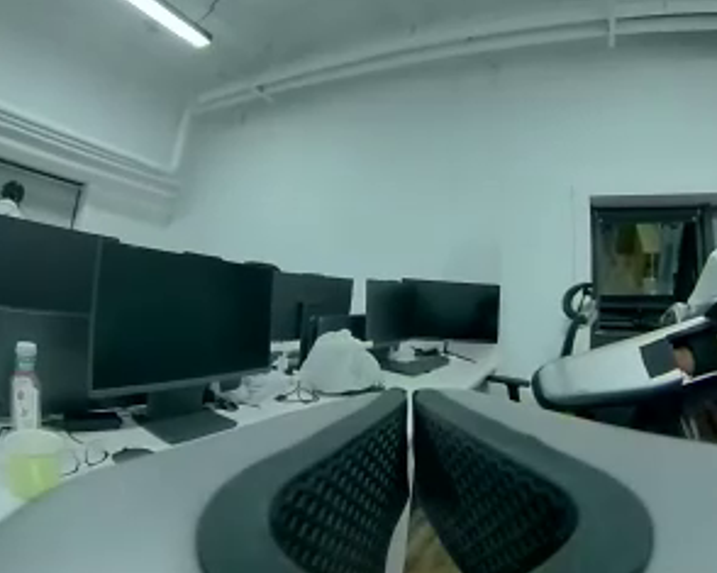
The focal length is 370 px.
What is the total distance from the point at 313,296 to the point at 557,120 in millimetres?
1895

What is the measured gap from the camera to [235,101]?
3.257 m

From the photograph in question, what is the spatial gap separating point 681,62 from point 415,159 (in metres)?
2.006

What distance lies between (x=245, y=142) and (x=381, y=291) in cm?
257.3

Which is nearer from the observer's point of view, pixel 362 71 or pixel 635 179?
pixel 635 179

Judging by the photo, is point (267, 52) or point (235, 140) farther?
point (235, 140)

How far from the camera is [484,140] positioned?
2282 millimetres

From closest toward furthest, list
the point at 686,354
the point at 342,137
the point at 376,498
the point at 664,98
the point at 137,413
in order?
the point at 376,498, the point at 686,354, the point at 137,413, the point at 664,98, the point at 342,137

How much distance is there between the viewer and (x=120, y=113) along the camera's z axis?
295.5cm

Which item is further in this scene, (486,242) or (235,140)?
(235,140)

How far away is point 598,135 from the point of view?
188.2 centimetres

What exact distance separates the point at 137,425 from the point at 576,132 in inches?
101.94

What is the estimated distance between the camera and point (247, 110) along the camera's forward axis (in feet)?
11.621

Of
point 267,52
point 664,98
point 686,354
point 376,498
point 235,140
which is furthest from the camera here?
point 235,140

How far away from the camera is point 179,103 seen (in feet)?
11.324

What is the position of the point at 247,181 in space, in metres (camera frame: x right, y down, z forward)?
(-1.088, -0.984, 3.400)

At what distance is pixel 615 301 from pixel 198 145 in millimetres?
4269

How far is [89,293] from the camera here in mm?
922

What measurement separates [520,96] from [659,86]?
0.951 meters

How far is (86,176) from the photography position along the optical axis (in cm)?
301.6

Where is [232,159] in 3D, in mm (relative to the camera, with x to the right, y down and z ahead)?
(-1316, -1264, 3554)

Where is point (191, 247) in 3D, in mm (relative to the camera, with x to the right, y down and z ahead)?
(-1777, -370, 3771)

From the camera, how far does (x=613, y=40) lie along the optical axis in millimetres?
1599
